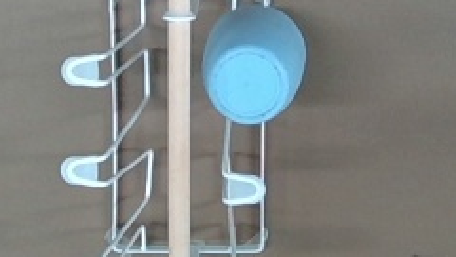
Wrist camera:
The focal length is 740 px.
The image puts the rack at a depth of 49 centimeters.
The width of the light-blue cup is 7 centimeters.
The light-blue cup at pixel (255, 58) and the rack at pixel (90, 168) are 13 centimeters apart.
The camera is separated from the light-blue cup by 47 centimeters.
